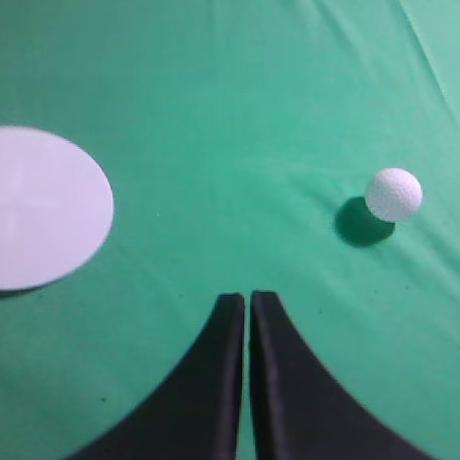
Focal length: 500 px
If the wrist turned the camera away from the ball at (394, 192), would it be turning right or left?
left
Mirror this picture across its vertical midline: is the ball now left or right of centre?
left
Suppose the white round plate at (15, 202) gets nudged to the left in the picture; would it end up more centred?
no
